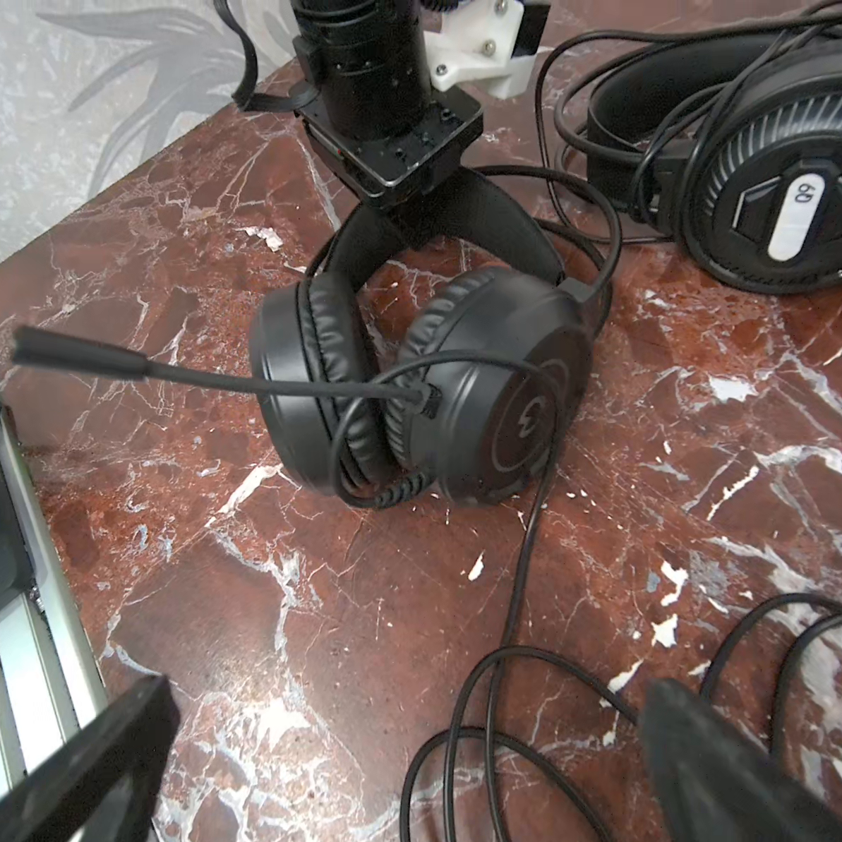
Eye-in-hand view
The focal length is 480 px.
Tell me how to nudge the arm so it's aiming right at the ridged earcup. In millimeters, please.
right 181, then up 77
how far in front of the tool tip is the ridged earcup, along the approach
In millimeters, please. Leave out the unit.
167
